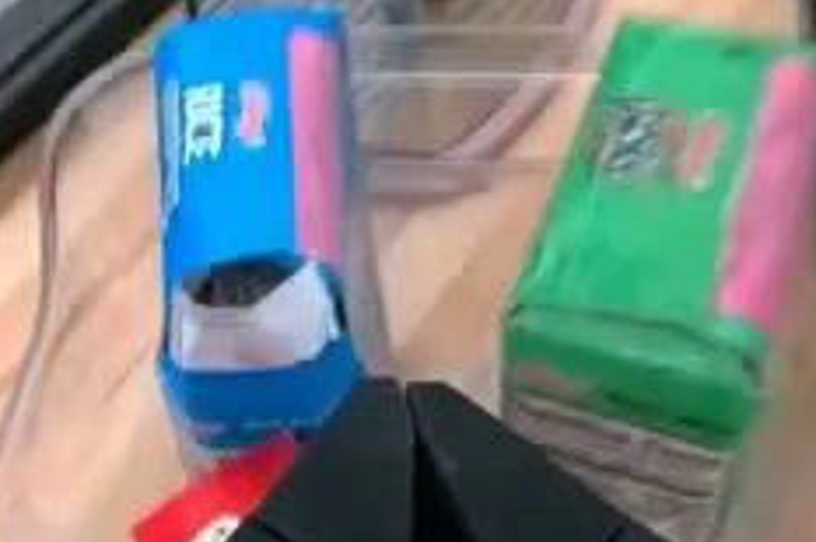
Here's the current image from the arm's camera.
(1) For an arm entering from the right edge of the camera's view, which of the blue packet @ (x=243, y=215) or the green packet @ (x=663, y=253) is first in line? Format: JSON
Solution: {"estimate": "the green packet"}
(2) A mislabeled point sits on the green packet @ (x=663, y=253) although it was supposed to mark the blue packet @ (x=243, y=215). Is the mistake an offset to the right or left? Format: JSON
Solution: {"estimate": "right"}
